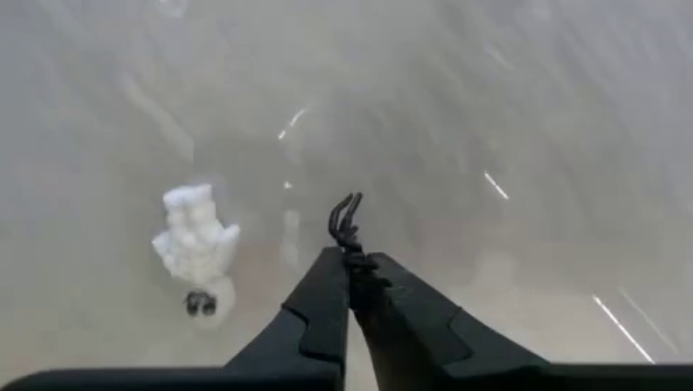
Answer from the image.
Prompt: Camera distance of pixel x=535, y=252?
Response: 4.4 in.

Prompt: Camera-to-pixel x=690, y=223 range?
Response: 4.3 in.

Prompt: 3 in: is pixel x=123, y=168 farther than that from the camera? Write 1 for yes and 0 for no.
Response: 1

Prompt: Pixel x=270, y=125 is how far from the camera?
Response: 4.3 in.

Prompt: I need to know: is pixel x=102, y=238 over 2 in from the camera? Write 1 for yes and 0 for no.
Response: 1

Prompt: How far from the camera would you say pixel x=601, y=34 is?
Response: 4.0 in.

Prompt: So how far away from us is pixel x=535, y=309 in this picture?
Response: 4.6 in.

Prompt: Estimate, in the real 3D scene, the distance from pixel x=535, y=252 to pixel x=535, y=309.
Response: 0.6 in.

